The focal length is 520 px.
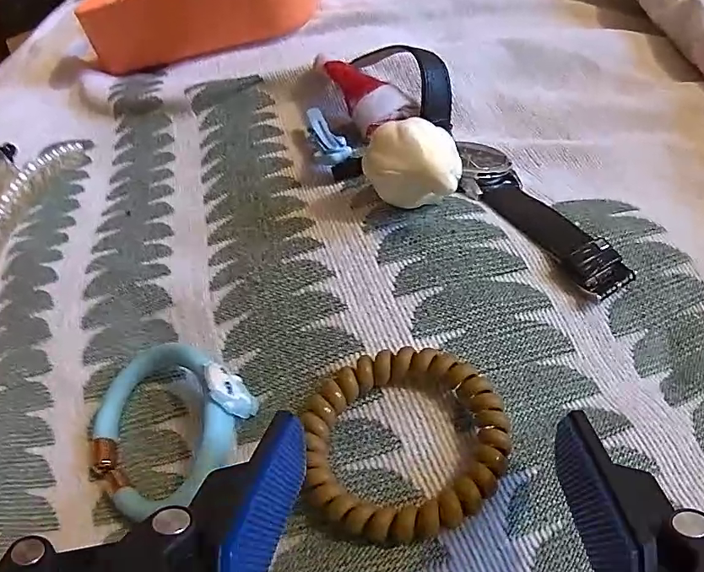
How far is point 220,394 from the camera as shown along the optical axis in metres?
0.144

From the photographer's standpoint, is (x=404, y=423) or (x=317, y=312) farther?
(x=317, y=312)

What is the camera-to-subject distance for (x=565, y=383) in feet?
0.479

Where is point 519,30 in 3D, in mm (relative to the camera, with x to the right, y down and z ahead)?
(108, -174, 312)

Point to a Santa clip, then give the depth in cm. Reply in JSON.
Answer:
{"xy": [369, 92], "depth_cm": 23.4}

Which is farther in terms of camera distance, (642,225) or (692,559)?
(642,225)

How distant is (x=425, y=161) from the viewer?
174mm

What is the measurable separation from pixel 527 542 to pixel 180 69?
36.7 centimetres

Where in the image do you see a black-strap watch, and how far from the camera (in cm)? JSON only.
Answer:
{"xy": [549, 218], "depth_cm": 18.5}

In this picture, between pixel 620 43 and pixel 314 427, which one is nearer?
pixel 314 427

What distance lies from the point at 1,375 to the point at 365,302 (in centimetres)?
16.9

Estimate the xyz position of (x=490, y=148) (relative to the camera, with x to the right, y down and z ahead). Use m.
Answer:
(0.063, -0.064, 0.231)

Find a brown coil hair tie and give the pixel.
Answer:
(405, 441)

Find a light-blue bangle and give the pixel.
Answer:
(168, 439)

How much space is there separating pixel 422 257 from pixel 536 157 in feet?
0.298

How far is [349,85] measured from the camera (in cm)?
24.4

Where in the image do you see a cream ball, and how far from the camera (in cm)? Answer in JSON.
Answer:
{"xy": [412, 165], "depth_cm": 17.6}

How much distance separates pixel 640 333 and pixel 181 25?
0.350 m

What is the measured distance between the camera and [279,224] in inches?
8.39

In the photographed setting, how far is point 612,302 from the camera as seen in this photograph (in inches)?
6.45

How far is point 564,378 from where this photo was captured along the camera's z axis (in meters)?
0.148

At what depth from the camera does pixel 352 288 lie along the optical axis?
0.175 m
